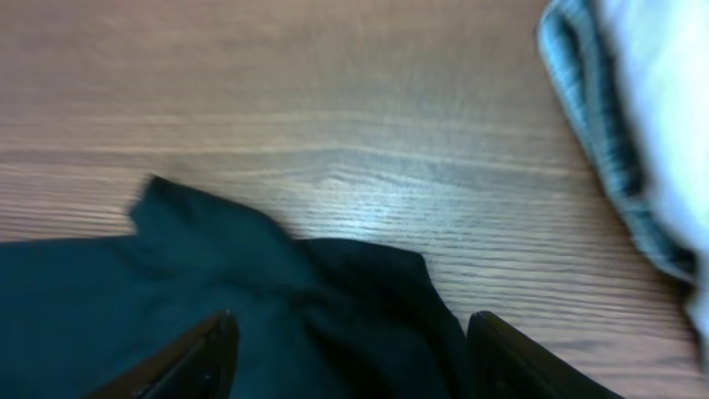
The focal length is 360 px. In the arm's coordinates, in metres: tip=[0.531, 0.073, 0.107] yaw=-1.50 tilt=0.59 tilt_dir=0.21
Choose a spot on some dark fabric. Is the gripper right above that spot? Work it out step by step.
Dark fabric: at (350, 331)
Where the gripper would land: (370, 288)
Error right in the image ≈ -0.012 m
Error up in the image ≈ -0.024 m
Image right, in the arm's axes = (cos(yaw), sin(yaw)) = (cos(-1.50), sin(-1.50)) = (0.071, -0.997)
Image up, in the arm's axes = (-sin(yaw), cos(yaw)) = (0.997, 0.071)
Move = error right · image right + error up · image up = -0.012 · (0.071, -0.997) + (-0.024) · (0.997, 0.071) = (-0.025, 0.010) m
Target = tip + move = (0.531, 0.073) + (-0.025, 0.010) = (0.506, 0.083) m
Distance to move = √((-0.025)² + 0.010²) = 0.027 m
Lined up (within 0.02 m)? 0.027 ≥ 0.02, so no
